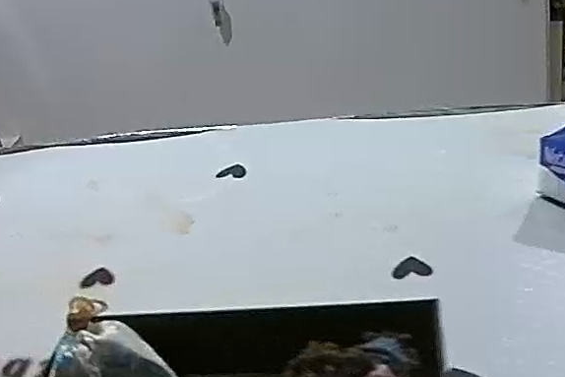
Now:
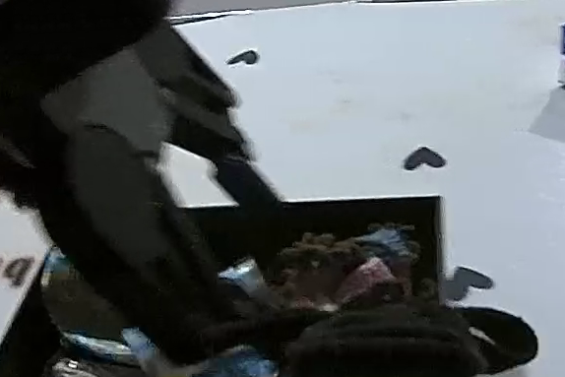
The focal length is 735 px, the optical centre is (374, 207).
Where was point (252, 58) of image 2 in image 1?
[239, 172]
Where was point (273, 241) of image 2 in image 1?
[280, 346]
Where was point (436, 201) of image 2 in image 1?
[433, 303]
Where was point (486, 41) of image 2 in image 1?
[466, 155]
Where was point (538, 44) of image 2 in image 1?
[517, 157]
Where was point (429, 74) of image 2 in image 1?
[413, 187]
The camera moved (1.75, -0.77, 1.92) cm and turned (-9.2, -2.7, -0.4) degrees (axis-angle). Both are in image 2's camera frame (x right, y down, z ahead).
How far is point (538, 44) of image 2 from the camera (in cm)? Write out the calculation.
In image 1: (517, 157)
Lens distortion: too large to triangulate
Estimated depth ≈ 58.0 cm
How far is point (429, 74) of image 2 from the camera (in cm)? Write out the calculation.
In image 1: (413, 187)
Lens distortion: small
Without the rotation = (413, 187) rotated by (9.2, 2.7, 0.4) degrees = (449, 67)
Shift in x = 449 − 429 = 20 px
Pixels from centre = 449 − 374 = 75 px
Depth = (focal length × move right − pixels from centre × move ahead) ÷ shift = (735 × 1.75 − 75 × 1.92) ÷ 20 = (1286.25 − 144) ÷ 20 = 1142.25 ÷ 20 = 57.1 cm
